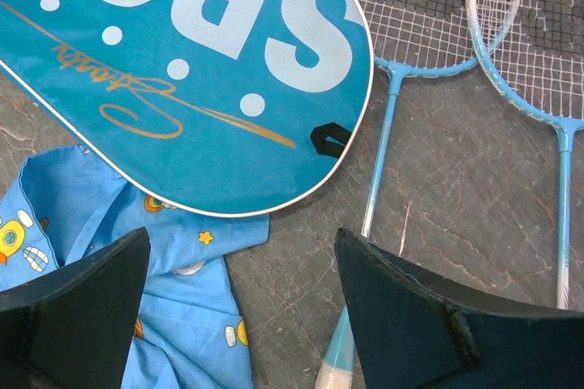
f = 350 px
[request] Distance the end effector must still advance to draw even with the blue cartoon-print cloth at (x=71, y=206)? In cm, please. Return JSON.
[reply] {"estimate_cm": 9.4}
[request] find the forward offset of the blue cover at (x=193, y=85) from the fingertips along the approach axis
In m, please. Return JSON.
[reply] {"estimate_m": 0.179}
